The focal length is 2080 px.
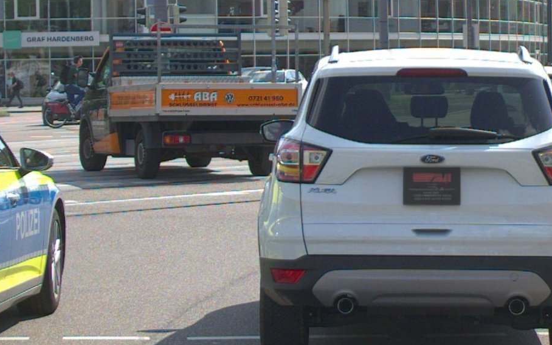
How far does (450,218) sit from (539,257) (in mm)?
472

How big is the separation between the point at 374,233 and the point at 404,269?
0.23 meters

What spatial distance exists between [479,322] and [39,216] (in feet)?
9.70

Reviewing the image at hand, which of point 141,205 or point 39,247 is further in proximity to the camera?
point 141,205

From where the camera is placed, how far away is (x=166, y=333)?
12.5m

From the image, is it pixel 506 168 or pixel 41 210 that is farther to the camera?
pixel 41 210

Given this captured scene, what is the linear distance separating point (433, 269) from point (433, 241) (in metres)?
0.14

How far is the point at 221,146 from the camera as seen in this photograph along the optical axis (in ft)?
89.4

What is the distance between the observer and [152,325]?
1274 cm

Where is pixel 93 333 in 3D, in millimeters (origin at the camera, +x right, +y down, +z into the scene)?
(-1075, 941, 12384)

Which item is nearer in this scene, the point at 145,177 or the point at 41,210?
the point at 41,210

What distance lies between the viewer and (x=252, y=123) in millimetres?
28969

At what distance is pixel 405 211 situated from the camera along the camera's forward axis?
10124 millimetres

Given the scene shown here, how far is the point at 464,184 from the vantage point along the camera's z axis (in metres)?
10.1

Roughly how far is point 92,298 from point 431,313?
4.62m

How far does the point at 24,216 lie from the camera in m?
11.6

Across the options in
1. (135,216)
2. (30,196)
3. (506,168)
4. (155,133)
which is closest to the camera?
(506,168)

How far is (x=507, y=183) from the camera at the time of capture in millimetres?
10108

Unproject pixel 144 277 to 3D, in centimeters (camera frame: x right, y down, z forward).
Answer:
(-98, 78, 1560)

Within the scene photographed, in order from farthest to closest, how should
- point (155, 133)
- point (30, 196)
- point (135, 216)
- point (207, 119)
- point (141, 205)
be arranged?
point (155, 133) → point (207, 119) → point (141, 205) → point (135, 216) → point (30, 196)

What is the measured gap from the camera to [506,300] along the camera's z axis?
10.0 meters

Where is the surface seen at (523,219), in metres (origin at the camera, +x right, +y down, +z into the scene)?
(1.20, 0.23, 10.09)

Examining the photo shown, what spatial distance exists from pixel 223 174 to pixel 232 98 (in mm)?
2088
